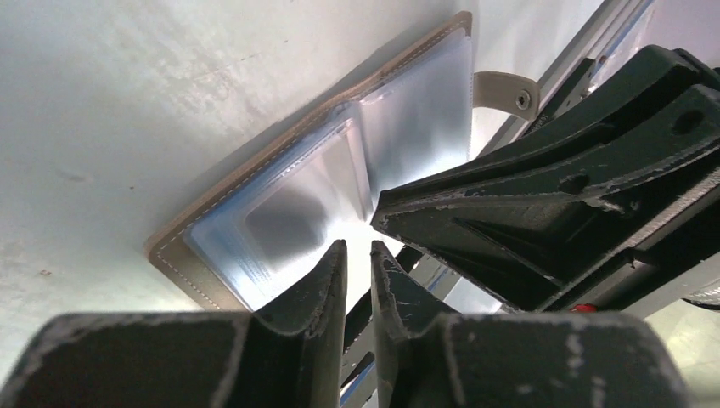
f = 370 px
Depth of the spot at pixel x=417, y=159 from the viewer? Give it in centimeters. Roughly is fine. Spell it out.
Answer:
Eighteen centimetres
Could you tell me how far apart the spot at pixel x=595, y=101 and the spot at pixel x=566, y=186 really are? Give it in centimeters. Roughly is fine. Spell it out.
Answer:
Four centimetres
whats closer to the camera the spot at pixel x=330, y=19 or the spot at pixel x=515, y=157
Answer:
The spot at pixel x=330, y=19
How much distance separates the camera from the spot at pixel x=540, y=131? Give it in centimeters. Roughly is fine. Spell it out.
Answer:
Fifteen centimetres
Camera distance of the spot at pixel x=130, y=62? Give it in centimeters. Roughly is fine. Spell it out.
Answer:
Eight centimetres
